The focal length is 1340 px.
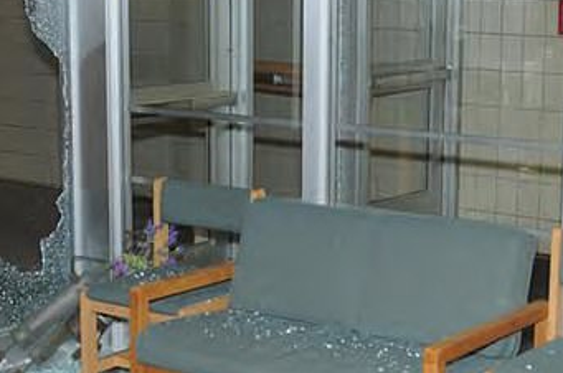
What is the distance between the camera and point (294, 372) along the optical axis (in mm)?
4038

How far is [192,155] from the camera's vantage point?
546 cm

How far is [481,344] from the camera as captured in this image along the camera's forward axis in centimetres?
394

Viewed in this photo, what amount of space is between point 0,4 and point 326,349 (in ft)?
7.00

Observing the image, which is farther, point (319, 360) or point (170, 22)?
point (170, 22)

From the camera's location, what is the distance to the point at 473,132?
189 inches

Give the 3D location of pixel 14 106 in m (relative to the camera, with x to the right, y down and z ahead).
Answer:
(-1.11, -0.33, 5.55)

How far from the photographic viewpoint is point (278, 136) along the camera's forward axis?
5.15 meters

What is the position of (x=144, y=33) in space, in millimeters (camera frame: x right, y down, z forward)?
(-565, -629, 5525)

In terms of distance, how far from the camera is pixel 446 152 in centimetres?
479

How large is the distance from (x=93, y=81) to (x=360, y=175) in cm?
127

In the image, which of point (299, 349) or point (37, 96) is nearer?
point (299, 349)

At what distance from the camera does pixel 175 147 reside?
5478 millimetres

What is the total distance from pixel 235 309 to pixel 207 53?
4.00 ft

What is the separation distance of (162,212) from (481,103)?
131 centimetres

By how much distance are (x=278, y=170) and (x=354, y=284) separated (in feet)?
2.78

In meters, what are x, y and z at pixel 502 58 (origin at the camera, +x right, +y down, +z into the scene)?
(0.79, -0.46, 4.81)

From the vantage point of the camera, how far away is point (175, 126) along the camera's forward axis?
18.0 feet

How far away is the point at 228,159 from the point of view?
5.36 metres

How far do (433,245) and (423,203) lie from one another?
55cm
